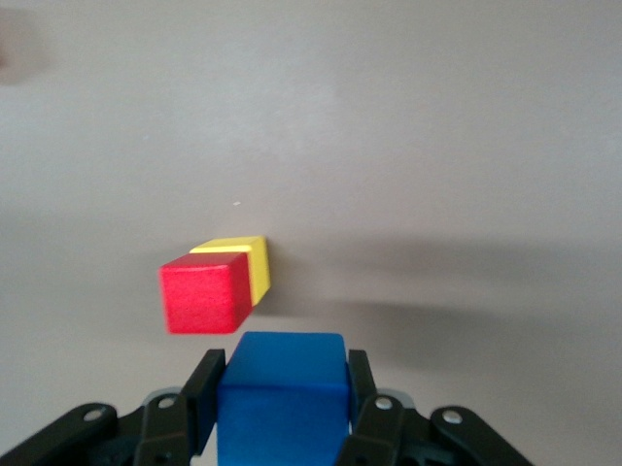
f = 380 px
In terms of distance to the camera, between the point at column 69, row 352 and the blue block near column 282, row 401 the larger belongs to the point at column 69, row 352.
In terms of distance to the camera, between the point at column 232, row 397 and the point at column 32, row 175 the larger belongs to the point at column 32, row 175.
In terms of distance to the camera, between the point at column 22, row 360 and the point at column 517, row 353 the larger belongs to the point at column 22, row 360.
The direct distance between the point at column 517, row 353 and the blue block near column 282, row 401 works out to 28 centimeters.
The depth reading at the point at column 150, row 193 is 35 centimeters.
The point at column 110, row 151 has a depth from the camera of 34 centimeters.
